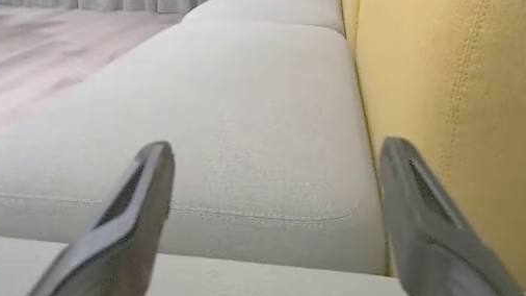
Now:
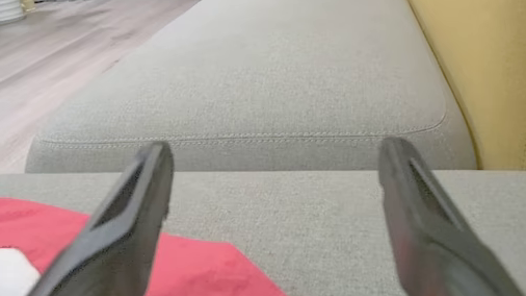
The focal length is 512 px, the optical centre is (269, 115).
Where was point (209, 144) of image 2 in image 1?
hidden
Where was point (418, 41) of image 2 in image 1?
[351, 114]
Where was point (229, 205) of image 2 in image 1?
out of view
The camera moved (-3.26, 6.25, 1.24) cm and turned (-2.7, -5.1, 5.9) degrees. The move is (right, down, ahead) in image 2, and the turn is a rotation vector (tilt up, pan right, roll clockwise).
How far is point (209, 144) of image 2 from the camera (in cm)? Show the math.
Same point in image 1: hidden, so can't triangulate
Depth ≈ 59.1 cm
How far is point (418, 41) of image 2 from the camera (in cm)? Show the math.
Same point in image 1: (351, 114)
Lens distortion: small
Without the rotation = (351, 114) rotated by (2.7, 5.1, -5.9) degrees = (397, 79)
Parallax in y = 79 - 41 = 38 px
Pixels from centre = 79 - 115 = -36 px
Depth = (focal length × move down - pixels from centre × move ahead) / parallax = (512 × 6.25 - (-36) × 1.24) / 38 = (3200 - (-44.64)) / 38 = 3244.64 / 38 = 85.4 cm
